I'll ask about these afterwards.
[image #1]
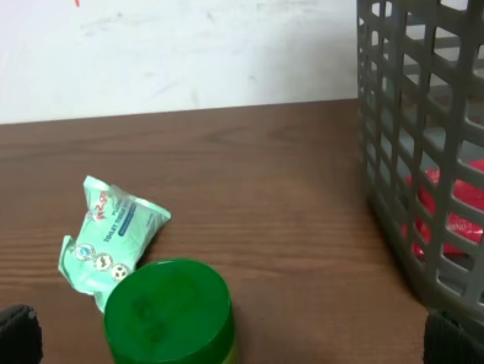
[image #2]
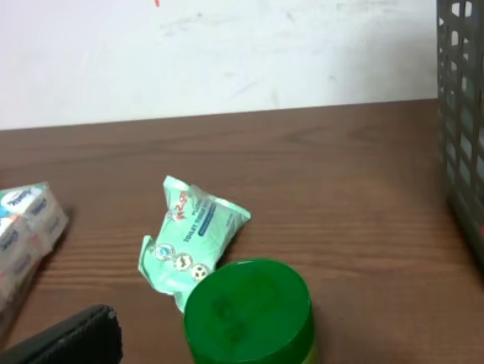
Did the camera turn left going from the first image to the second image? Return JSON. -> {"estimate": "yes"}
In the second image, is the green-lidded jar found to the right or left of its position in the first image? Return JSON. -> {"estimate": "right"}
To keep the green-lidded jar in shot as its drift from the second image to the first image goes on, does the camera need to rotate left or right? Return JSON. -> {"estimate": "left"}
